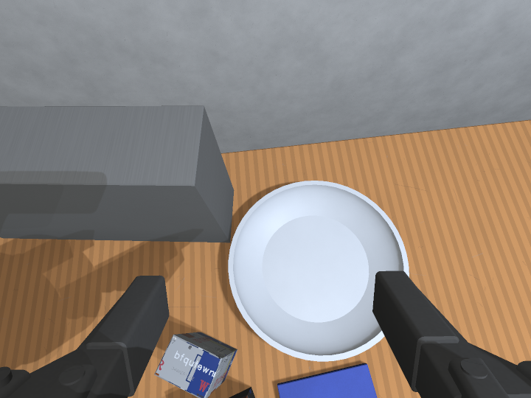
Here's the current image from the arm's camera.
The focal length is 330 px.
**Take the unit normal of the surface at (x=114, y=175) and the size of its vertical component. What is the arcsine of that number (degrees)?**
90°.

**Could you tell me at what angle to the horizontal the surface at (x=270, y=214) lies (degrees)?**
35°.

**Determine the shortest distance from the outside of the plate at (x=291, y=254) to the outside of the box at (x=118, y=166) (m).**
0.006 m.

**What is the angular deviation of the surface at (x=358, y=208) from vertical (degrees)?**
50°.

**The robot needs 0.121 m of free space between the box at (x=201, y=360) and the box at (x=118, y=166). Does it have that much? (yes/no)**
No.

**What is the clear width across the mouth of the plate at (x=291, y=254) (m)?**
0.148 m.

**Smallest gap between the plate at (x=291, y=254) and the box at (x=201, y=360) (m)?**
0.022 m.

